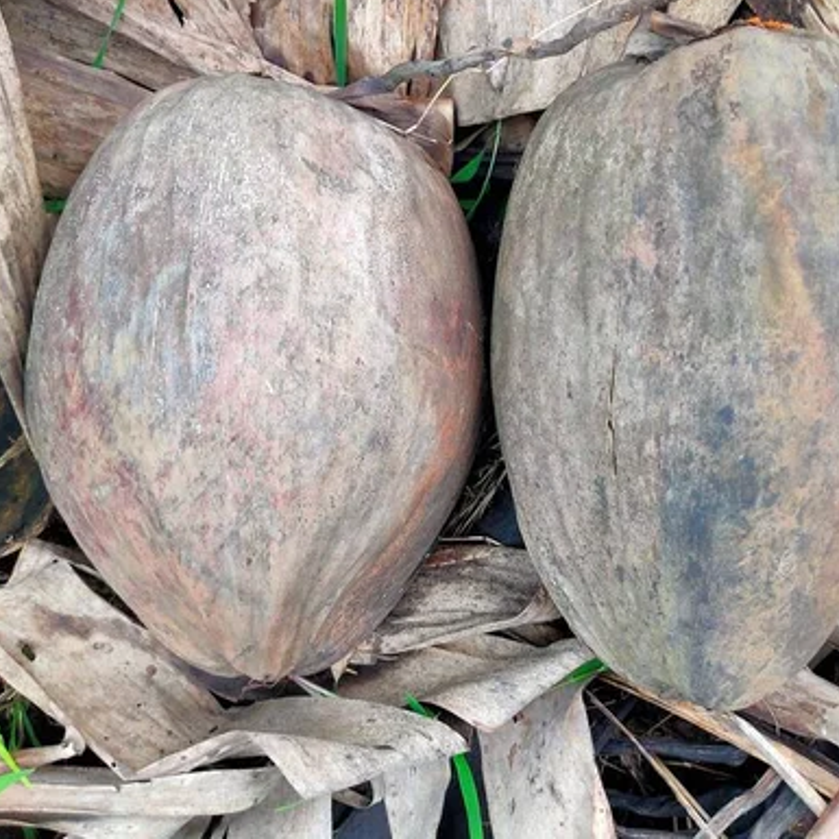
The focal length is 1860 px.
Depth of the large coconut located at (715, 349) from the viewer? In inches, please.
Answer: ~27.8 inches
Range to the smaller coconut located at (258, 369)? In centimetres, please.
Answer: ~71.9 centimetres
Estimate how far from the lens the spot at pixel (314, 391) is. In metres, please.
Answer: ~0.726 metres
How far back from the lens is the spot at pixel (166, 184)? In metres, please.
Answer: ~0.738 metres
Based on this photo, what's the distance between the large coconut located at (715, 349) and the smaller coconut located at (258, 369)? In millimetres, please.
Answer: ~176 millimetres
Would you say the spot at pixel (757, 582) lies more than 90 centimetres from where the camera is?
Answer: no
